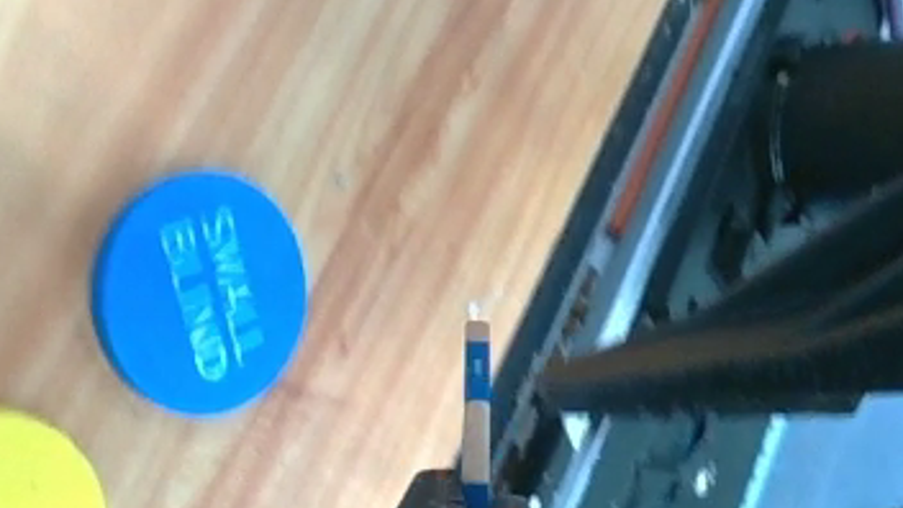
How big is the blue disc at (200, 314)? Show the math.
Real span ≈ 5.0 cm
Edge pixels: (200, 173), (200, 414)
Span in pixels = 414 - 173 = 241 px
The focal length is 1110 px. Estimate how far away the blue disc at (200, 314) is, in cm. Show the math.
Distance from the camera = focal length * real span / span in pixels = 1110 * 5.0 / 241 = 23.0 cm
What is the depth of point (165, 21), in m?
0.221
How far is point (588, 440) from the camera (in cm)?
35.0
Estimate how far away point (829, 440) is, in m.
0.483
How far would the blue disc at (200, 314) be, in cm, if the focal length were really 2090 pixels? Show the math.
Distance from the camera = focal length * real span / span in pixels = 2090 * 5.0 / 241 = 43.4 cm
